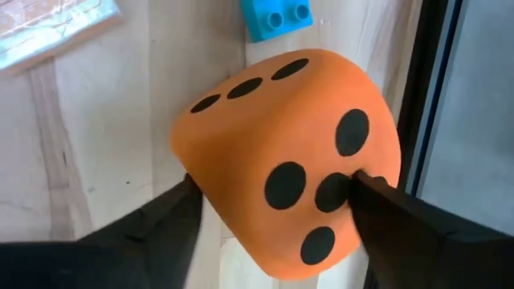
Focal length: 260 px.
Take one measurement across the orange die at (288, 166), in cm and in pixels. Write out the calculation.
Actual size ≈ 7.3 cm
Edges: (220, 216), (383, 98)
Size in the image = sqrt((383 - 220)^2 + (216 - 98)^2) = 201 px
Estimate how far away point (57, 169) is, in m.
0.128
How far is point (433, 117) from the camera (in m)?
0.180
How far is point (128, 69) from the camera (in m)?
0.124
